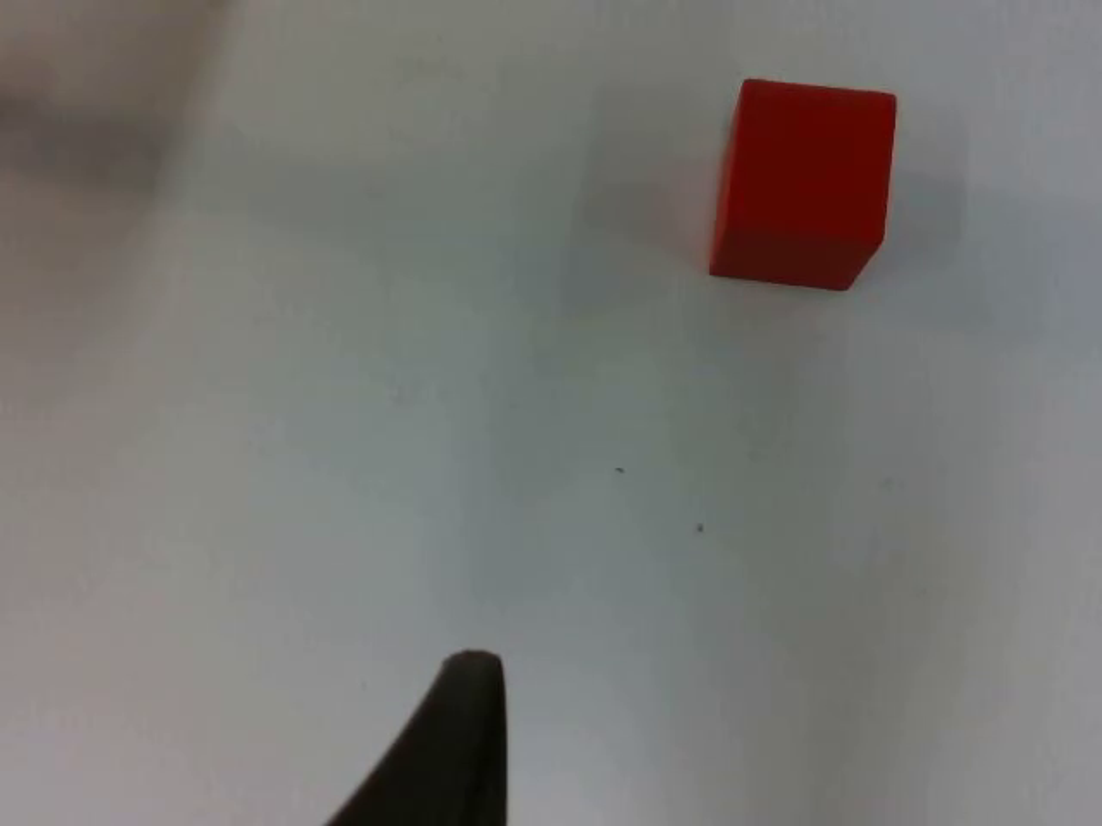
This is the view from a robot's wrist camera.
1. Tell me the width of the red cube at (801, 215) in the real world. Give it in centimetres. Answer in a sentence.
The red cube at (801, 215) is approximately 5.1 cm in width.
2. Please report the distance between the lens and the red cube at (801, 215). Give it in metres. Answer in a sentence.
Measured from the camera, the red cube at (801, 215) is 0.331 m away.
